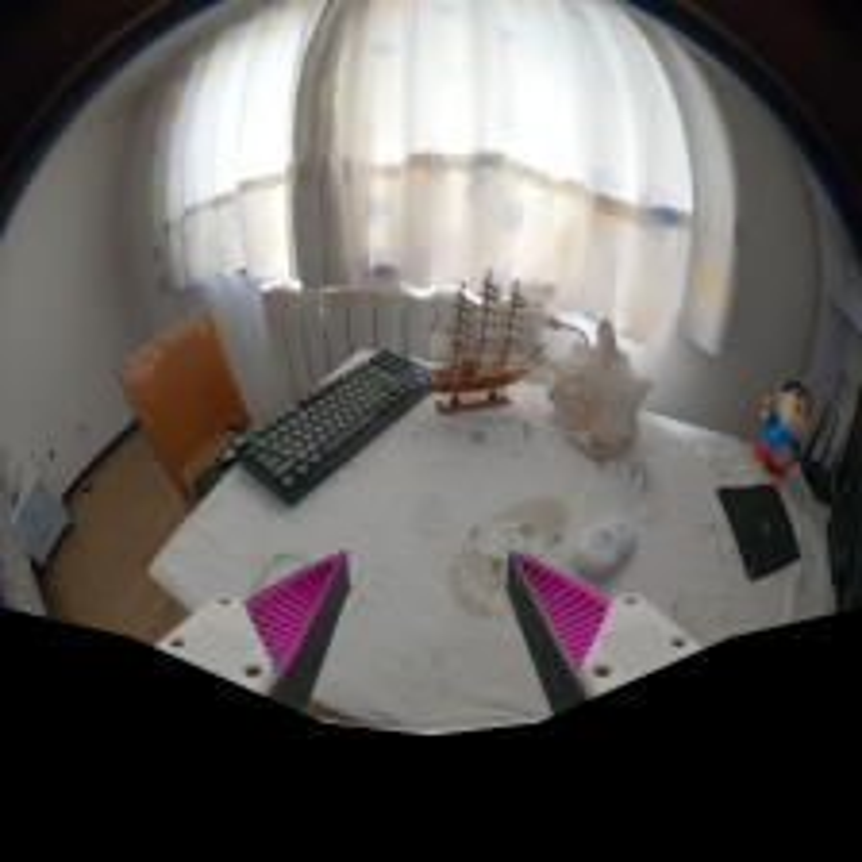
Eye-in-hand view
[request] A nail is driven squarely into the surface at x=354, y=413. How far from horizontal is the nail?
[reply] 82°
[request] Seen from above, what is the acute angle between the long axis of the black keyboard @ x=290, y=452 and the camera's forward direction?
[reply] 31°
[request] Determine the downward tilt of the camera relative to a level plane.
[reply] 39°
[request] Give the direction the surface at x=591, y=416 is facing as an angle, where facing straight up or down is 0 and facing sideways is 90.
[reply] 76°
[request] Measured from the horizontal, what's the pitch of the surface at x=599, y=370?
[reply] 55°
